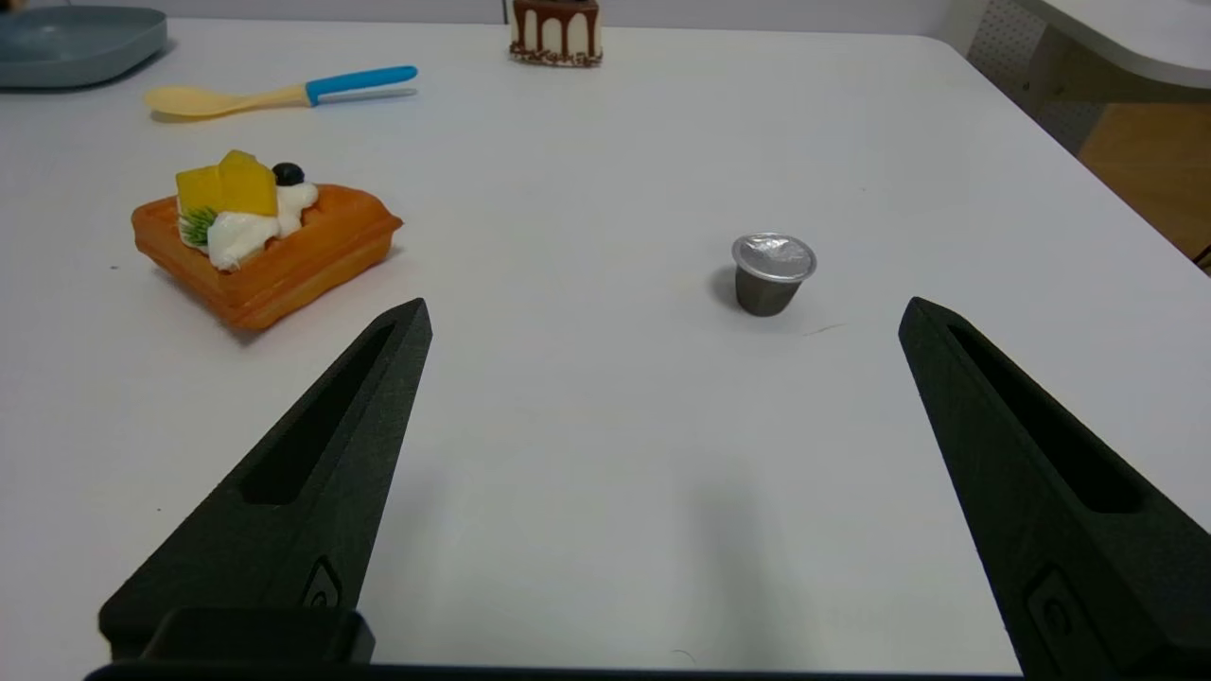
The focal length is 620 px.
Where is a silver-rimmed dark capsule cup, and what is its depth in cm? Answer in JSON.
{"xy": [773, 272], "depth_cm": 26.9}
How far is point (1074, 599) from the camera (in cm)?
7.1
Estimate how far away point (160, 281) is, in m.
0.298
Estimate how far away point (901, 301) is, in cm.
29.9
